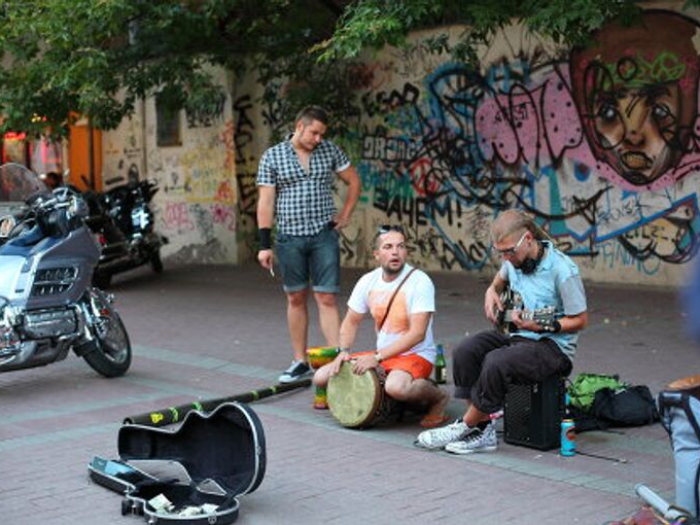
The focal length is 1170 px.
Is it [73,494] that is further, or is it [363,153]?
[363,153]

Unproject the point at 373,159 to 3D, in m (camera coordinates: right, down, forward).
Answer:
(0.31, -1.39, 15.73)

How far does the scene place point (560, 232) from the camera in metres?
13.7

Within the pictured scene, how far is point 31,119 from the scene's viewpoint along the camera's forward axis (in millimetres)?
13887

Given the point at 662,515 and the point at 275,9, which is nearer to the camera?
the point at 662,515

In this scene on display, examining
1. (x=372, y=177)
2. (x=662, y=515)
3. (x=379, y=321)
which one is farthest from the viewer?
(x=372, y=177)

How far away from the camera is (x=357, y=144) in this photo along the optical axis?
15.9 m

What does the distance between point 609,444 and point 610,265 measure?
273 inches

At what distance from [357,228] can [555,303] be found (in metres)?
9.79

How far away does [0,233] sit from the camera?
28.2 feet

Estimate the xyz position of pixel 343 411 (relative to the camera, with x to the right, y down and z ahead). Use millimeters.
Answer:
(-39, 878, 6938)

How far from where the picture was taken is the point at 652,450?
6.34 metres

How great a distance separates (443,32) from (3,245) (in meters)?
7.34

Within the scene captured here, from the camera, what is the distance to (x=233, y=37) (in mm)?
14672

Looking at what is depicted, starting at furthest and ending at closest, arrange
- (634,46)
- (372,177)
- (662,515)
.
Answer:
1. (372,177)
2. (634,46)
3. (662,515)

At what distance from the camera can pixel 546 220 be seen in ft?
45.4

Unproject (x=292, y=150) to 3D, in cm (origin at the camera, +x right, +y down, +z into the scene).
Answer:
(-41, -81, 847)

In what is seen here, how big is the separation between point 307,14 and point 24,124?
3.60 metres

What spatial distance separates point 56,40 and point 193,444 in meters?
7.70

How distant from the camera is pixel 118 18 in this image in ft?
40.6

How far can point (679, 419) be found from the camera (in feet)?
16.6

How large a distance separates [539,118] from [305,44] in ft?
9.76

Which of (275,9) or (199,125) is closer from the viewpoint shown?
(275,9)
